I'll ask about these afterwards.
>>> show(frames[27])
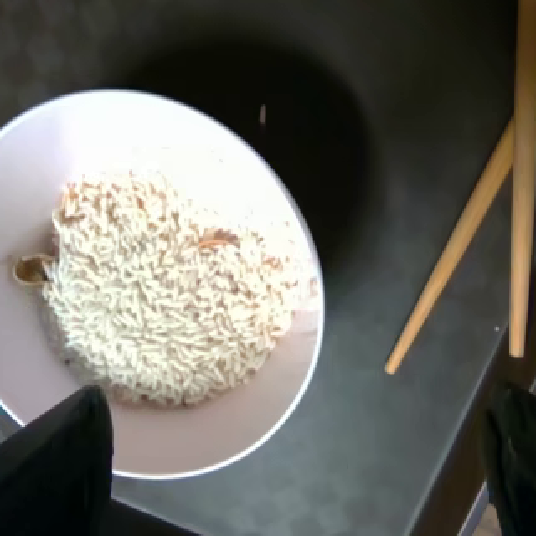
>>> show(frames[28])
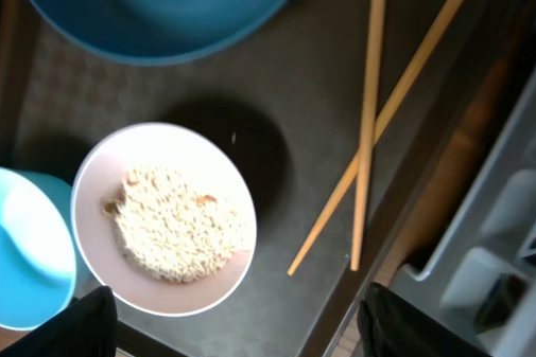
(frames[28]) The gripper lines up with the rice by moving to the left.
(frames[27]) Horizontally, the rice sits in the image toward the left.
